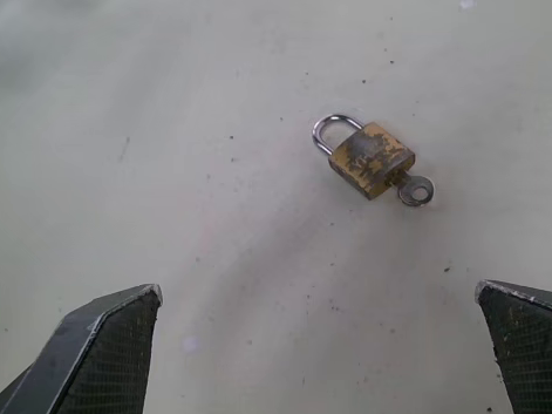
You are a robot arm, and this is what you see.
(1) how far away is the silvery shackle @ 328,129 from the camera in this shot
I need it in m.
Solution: Looks like 0.179 metres.
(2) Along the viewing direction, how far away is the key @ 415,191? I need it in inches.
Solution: About 6.1 inches.
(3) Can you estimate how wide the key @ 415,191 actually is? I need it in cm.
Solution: About 1.1 centimetres, judging by the image.
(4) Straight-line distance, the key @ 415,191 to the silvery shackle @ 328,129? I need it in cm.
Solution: About 4.5 centimetres, straight-line.
